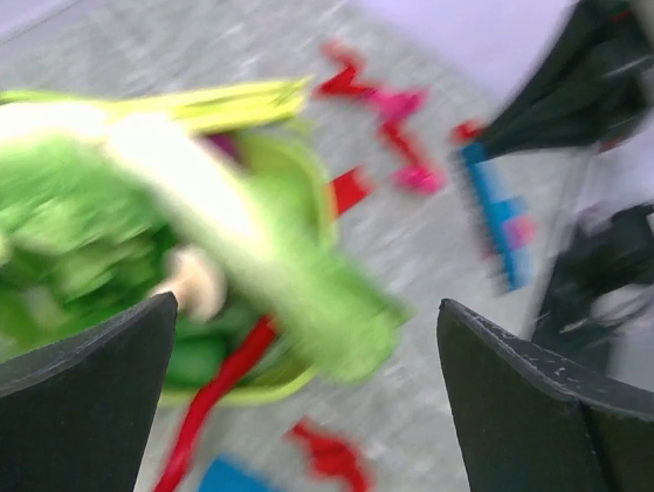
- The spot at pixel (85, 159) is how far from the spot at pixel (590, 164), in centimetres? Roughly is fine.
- 77 cm.
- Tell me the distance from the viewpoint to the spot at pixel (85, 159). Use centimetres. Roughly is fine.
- 34 cm.
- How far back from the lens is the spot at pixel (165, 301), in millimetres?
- 138 mm.
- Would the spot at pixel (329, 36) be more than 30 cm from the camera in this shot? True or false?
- True.
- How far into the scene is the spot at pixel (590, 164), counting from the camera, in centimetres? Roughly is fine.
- 78 cm.
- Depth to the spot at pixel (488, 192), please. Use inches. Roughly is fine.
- 13 in.
